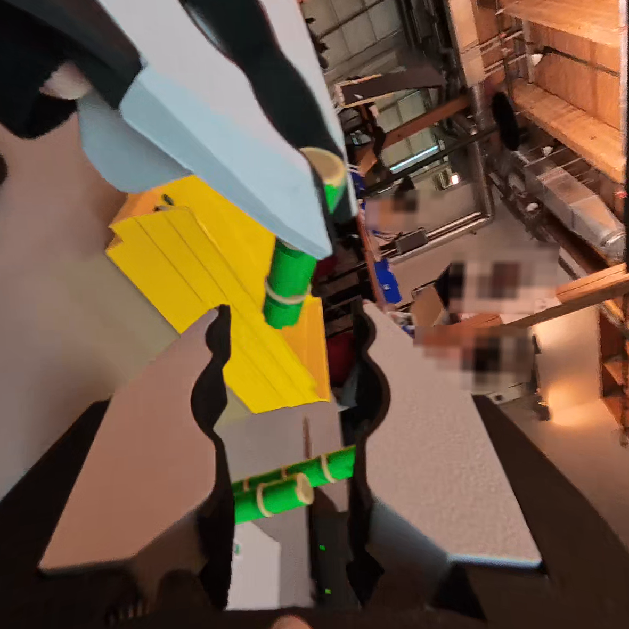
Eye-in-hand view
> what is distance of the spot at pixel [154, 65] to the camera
8.7 centimetres
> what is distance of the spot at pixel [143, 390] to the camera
9.2 centimetres
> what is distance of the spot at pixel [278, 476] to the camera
24.3 centimetres
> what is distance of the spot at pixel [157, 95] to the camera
8.9 centimetres
